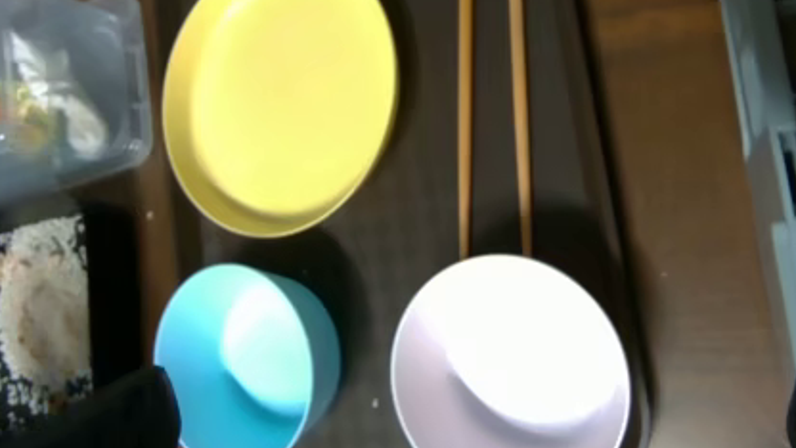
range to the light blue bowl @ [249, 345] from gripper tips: 0.352 metres.
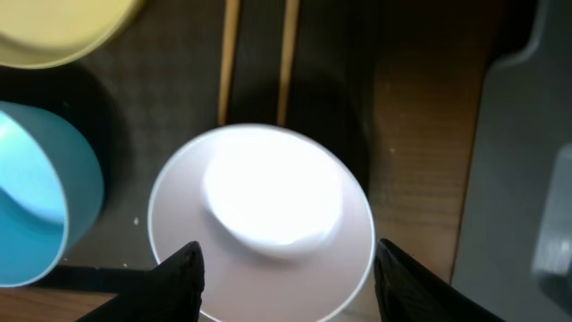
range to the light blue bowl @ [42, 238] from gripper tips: 0.217 metres.
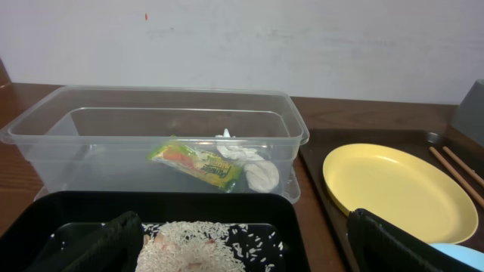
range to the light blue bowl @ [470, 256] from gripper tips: 0.247 metres.
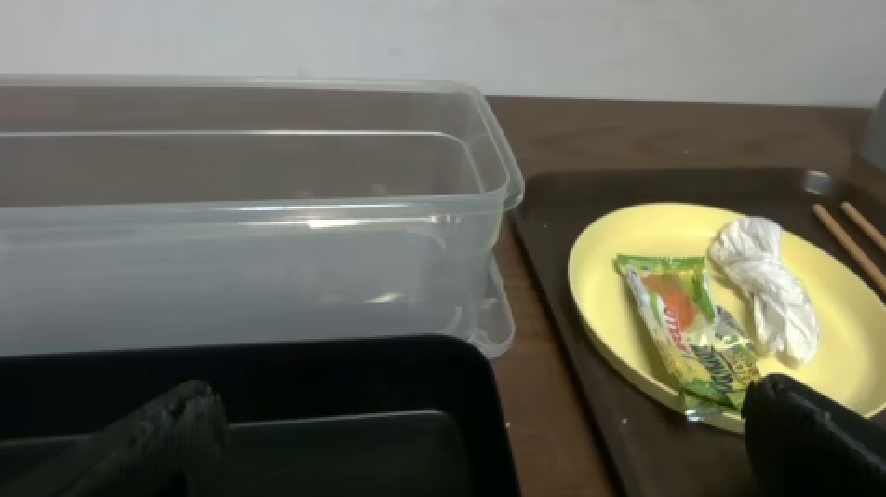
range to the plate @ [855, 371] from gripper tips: 0.308 metres.
